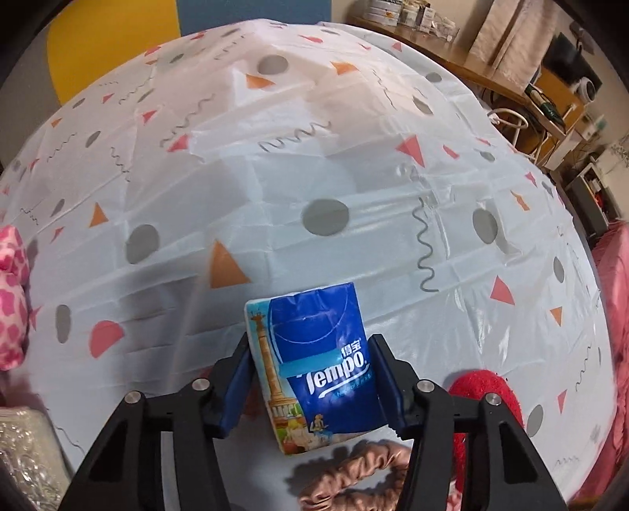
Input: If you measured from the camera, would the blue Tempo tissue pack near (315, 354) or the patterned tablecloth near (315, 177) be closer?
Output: blue Tempo tissue pack
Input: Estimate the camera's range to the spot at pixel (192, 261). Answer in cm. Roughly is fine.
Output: 13
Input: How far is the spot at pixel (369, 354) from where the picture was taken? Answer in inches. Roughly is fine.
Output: 4
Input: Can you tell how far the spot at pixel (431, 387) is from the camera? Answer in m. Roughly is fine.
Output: 0.07
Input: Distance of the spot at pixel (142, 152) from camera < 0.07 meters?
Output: no
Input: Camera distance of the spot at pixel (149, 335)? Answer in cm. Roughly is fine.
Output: 12
